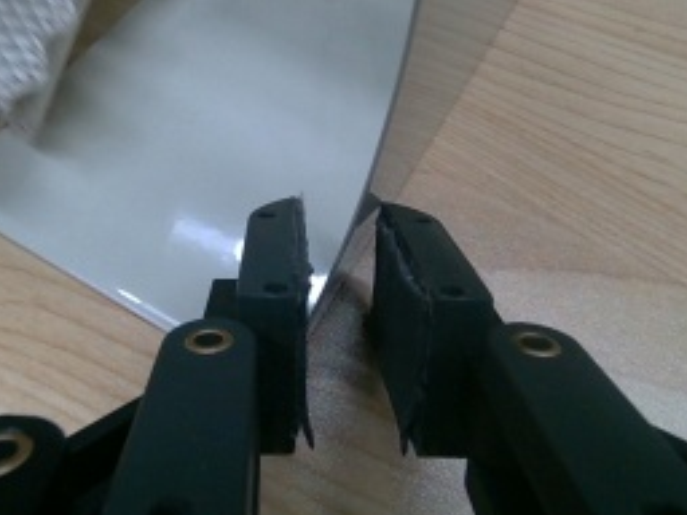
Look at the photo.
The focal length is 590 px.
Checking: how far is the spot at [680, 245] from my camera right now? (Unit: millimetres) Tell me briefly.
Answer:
From the lens, the spot at [680, 245] is about 126 millimetres away.
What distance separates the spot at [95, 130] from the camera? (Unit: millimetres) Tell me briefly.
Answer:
From the viewpoint of this photo, the spot at [95, 130] is 129 millimetres away.
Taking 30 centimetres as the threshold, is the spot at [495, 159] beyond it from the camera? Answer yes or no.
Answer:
no
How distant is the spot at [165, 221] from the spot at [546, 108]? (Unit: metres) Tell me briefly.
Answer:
The distance of the spot at [546, 108] from the spot at [165, 221] is about 0.093 metres.
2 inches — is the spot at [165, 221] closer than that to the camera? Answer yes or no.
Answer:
no
